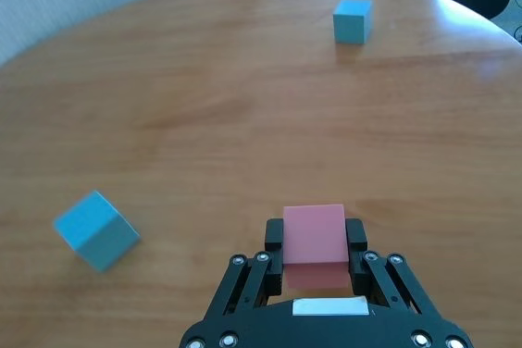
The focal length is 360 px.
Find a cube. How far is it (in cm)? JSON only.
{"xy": [316, 241], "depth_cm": 16.3}
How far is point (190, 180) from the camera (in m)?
0.266
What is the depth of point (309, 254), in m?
0.159
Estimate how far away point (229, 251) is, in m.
0.221
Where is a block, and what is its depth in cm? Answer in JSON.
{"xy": [91, 227], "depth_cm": 21.1}
